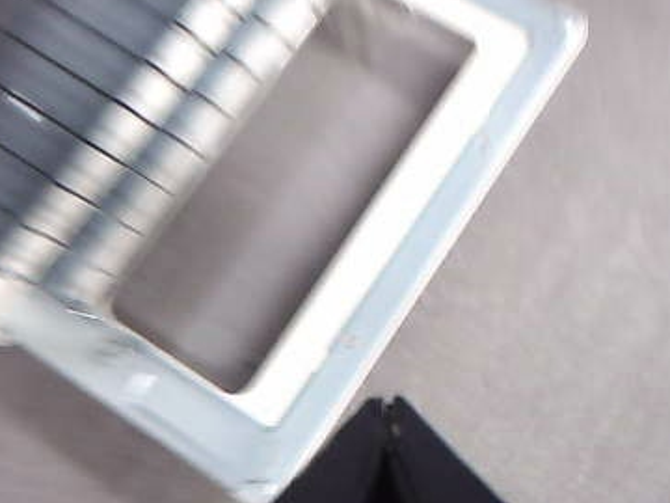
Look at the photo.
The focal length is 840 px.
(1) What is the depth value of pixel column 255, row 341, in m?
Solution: Approx. 0.445 metres.
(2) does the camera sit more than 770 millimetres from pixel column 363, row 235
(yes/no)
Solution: No.
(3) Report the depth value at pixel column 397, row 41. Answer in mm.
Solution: Approx. 495 millimetres.
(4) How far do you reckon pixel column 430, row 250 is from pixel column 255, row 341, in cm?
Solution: Approx. 10.8 centimetres.
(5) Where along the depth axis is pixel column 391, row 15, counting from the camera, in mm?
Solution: Approx. 500 millimetres.
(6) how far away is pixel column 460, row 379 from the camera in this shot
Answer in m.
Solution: Approx. 0.432 metres.
